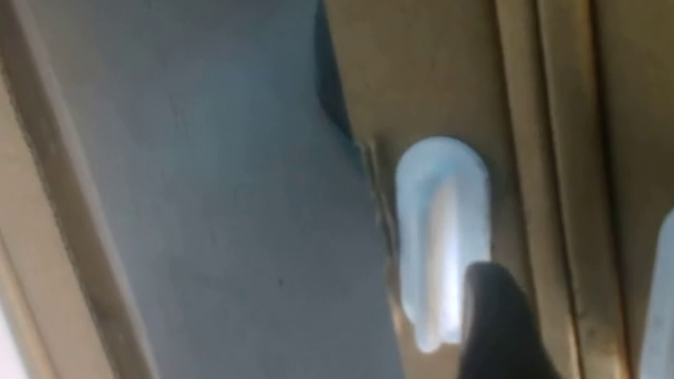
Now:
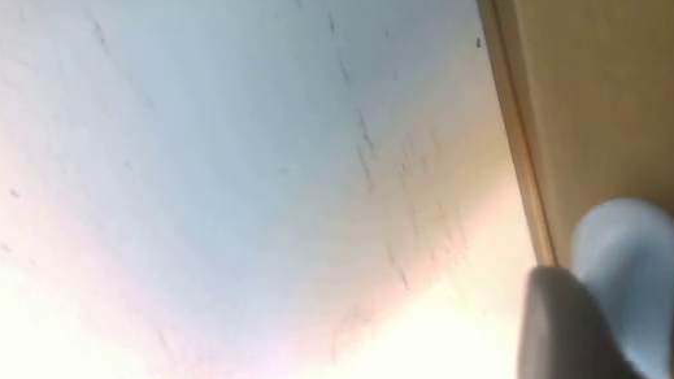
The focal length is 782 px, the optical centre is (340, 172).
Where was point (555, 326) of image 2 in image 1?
on the gripper
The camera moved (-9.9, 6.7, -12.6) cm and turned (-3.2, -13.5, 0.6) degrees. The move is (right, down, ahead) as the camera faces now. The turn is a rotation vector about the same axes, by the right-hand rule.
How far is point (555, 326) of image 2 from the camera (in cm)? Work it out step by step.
Match in image 1: it moves with the camera, so can't triangulate
Estimated depth ≈ 9.4 cm
